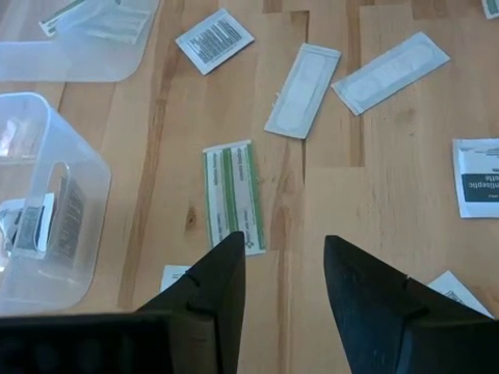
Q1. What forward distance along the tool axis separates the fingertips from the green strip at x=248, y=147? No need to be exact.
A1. around 164 mm

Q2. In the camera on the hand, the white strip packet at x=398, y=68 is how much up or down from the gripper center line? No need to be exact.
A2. up 56 mm

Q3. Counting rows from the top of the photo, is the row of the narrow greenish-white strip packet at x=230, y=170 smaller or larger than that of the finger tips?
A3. smaller

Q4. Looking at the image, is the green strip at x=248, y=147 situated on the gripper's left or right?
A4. left

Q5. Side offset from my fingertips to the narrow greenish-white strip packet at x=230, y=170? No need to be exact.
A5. left 32 mm

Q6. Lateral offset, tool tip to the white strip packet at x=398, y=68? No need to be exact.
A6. right 102 mm

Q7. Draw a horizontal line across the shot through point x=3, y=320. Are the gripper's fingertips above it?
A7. yes

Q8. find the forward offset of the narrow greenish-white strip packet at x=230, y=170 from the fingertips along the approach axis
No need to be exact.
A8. around 154 mm

